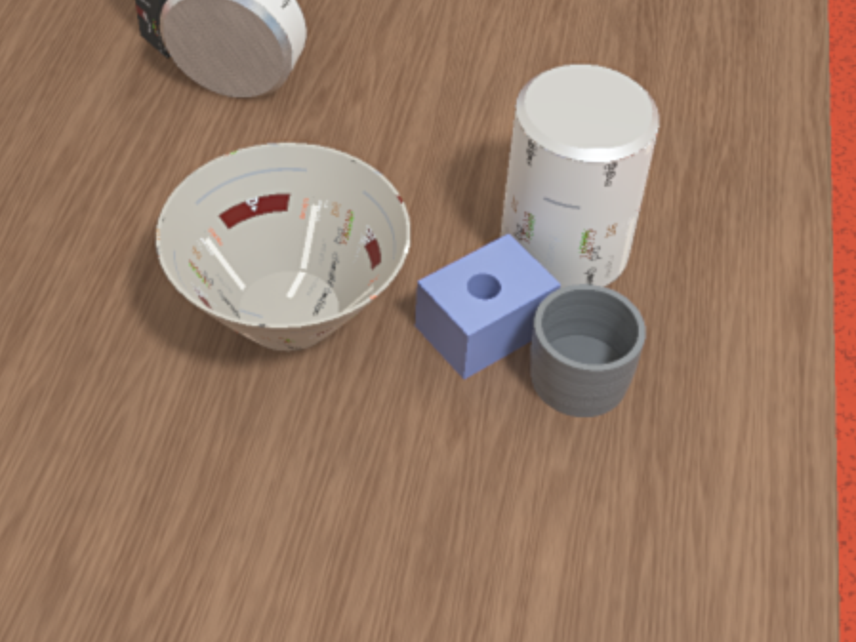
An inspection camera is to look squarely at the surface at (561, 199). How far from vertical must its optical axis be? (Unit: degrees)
90
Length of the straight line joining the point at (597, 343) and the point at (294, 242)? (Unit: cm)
17
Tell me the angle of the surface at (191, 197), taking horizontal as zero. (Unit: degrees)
63
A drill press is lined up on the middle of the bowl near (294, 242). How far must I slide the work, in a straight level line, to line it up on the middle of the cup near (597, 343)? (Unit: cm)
16
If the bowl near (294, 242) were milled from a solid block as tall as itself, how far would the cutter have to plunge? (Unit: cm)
6
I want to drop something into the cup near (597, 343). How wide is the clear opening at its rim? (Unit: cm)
5
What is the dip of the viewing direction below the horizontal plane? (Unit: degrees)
51
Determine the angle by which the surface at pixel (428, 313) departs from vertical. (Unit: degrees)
0
